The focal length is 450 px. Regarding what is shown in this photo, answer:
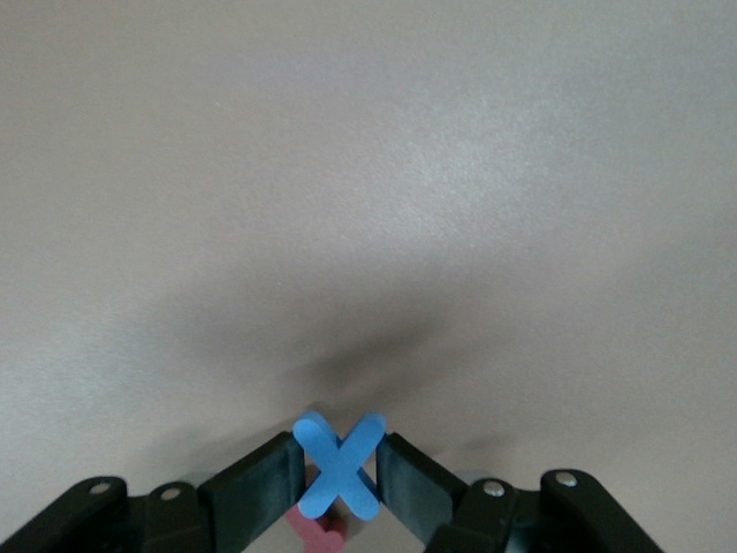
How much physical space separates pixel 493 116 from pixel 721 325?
0.107 meters

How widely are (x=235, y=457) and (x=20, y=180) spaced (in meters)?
0.131

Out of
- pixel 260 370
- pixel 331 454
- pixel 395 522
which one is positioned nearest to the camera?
pixel 395 522

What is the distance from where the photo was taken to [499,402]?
159 millimetres

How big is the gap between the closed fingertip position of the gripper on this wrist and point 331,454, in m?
0.023

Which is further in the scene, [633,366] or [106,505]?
[633,366]

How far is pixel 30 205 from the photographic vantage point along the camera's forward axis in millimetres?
164

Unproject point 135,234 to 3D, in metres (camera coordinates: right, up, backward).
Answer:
(-0.087, 0.016, -0.163)

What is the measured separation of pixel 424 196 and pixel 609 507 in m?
0.105

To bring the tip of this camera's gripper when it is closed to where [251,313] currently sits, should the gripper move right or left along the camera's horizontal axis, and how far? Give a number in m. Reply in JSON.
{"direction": "left", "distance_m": 0.033}

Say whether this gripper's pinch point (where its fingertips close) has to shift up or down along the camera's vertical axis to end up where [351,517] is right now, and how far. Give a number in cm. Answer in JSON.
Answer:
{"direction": "down", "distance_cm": 2.9}

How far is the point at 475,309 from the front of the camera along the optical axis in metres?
0.158

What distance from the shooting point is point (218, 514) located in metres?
0.103

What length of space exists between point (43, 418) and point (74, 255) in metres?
0.064

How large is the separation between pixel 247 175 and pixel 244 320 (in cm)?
5.2

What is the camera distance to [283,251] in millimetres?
160

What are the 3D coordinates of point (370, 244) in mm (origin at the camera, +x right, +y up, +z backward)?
(0, 12, -158)

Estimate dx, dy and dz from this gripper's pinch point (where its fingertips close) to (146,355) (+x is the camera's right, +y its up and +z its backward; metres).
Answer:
(-0.073, 0.031, -0.001)

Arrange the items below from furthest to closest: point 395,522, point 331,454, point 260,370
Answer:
point 260,370, point 331,454, point 395,522

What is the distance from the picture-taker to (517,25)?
15.1 cm

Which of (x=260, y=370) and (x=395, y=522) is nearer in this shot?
(x=395, y=522)

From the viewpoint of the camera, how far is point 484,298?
0.516ft

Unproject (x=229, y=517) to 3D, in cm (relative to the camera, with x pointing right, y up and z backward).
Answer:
(-3.0, -5.1, -9.4)

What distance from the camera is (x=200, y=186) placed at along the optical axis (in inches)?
6.32

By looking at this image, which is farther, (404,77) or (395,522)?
(404,77)

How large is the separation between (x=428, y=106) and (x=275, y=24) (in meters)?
0.061

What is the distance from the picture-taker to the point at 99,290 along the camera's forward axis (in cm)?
16.5
